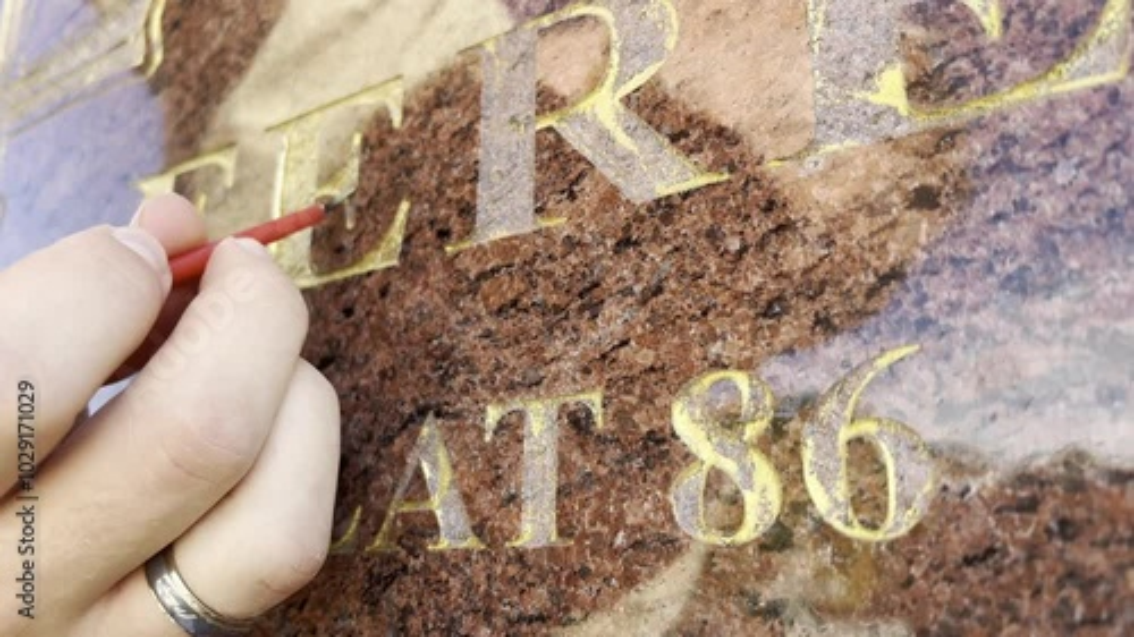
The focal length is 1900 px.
I'm wondering whether the engraved gold letter located at (334, 189) is less wide than 10 millimeters.

Nope.

From the image, estimate how long the engraved gold letter located at (334, 189) really is. Answer in millimeters. A rough figure will do.

Roughly 36 millimeters.

What is the distance between the camera and the red brush handle? Answer in millimeters. A rough figure will do.

Roughly 338 millimeters.

So how far is the engraved gold letter located at (334, 189) from the red brush handle located at (261, 234)? Answer in millimeters. A rough figure will do.

Roughly 21 millimeters.

